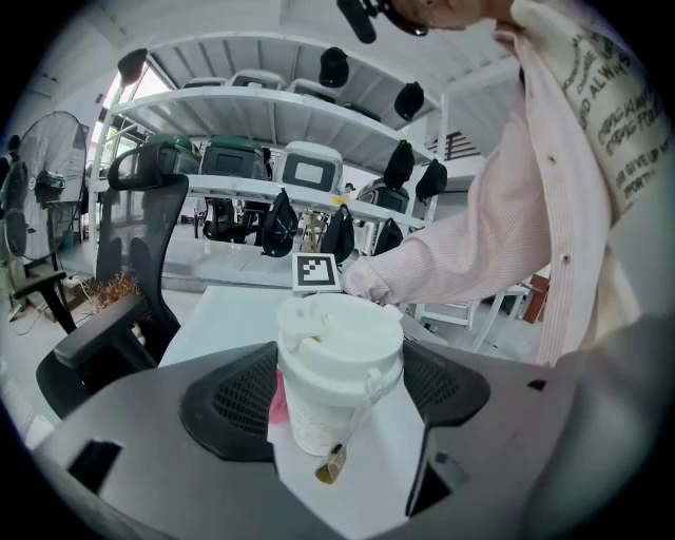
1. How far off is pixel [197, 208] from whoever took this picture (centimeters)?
~151.7 cm
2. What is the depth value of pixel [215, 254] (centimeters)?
~75.0 cm
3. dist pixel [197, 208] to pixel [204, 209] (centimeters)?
~9.3 cm
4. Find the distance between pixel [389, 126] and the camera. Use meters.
~1.089 m
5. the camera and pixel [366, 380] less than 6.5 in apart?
yes
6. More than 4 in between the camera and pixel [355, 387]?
no
